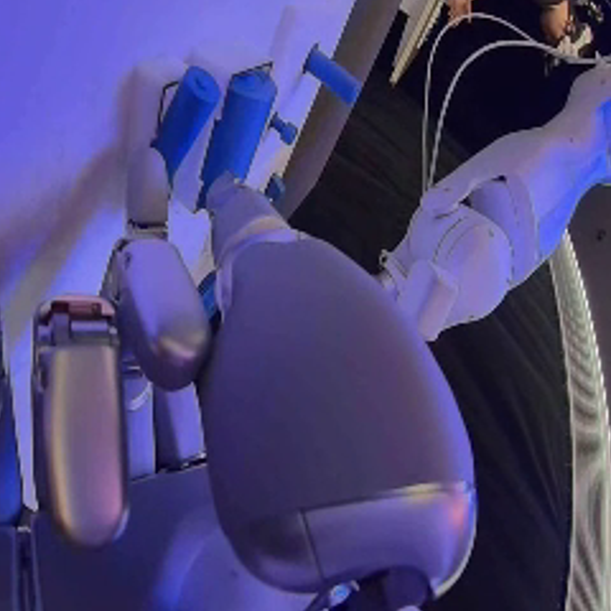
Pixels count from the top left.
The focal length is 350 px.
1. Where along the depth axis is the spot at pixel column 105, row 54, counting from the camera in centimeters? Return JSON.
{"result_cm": 8.1}
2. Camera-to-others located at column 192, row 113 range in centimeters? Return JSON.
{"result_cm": 10.4}
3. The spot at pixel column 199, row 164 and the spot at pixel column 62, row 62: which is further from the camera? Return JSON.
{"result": "spot at pixel column 199, row 164"}
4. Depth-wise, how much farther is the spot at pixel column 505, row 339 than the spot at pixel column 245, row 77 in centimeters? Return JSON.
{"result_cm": 146.6}
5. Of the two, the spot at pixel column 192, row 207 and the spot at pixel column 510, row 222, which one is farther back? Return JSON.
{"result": "spot at pixel column 510, row 222"}
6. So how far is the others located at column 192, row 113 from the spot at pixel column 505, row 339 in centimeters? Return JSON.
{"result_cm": 183.1}
